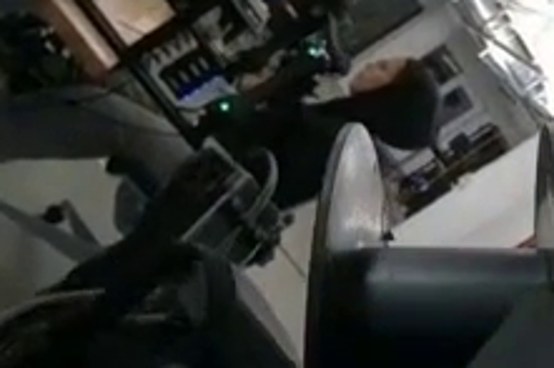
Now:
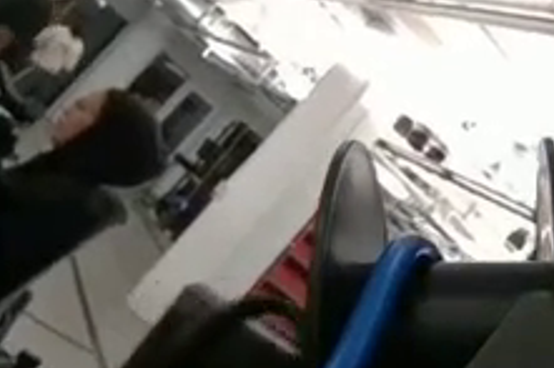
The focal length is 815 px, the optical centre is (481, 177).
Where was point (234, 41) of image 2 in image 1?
[512, 49]
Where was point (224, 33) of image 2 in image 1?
[505, 40]
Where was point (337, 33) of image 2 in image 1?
out of view
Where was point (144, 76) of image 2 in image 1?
[428, 60]
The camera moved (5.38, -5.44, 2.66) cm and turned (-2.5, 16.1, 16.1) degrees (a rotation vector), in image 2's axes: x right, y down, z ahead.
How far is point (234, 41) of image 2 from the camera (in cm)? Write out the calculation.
Match in image 1: (512, 49)
Lens distortion: small
Corrected for the turn = (512, 49) rotated by (2.5, -16.1, -16.1) degrees = (237, 37)
Parallax in y = 37 - 41 = -4 px, too small to triangulate
Depth ~ 581.3 cm
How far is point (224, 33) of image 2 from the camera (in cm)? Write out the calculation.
Match in image 1: (505, 40)
Lens distortion: small
Corrected for the turn = (505, 40) rotated by (2.5, -16.1, -16.1) degrees = (227, 29)
Parallax in y = 29 - 33 = -4 px, too small to triangulate
Depth ~ 579.1 cm
